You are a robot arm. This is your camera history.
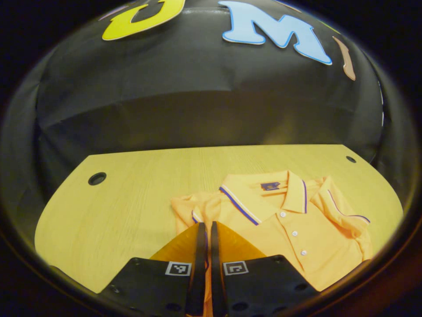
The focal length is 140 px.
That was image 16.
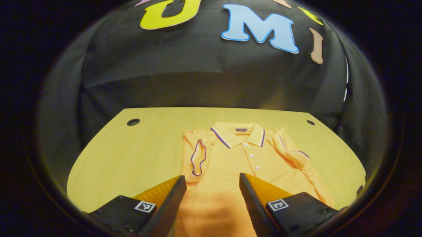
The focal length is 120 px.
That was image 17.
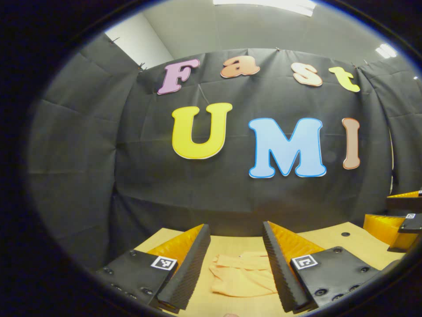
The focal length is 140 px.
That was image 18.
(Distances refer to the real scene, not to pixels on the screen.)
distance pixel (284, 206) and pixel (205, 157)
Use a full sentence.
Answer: A straight line from pixel (284, 206) to pixel (205, 157) would be 19 in long.
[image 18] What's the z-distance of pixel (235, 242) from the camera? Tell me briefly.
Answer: The depth at pixel (235, 242) is 23 in.
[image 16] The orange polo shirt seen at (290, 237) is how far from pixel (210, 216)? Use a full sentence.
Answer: The real-world distance between pixel (210, 216) and the orange polo shirt seen at (290, 237) is approximately 5 in.
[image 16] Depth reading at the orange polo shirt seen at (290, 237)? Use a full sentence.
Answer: The distance from the camera to the orange polo shirt seen at (290, 237) is 5 in.
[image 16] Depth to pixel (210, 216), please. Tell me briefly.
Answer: The distance from the camera to pixel (210, 216) is 6 in.
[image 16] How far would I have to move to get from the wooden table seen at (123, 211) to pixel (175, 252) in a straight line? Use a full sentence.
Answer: The estimated distance from pixel (175, 252) to the wooden table seen at (123, 211) is 7 in.
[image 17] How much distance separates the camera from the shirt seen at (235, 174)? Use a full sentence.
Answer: From the look of it, the shirt seen at (235, 174) is 8 in from the camera.
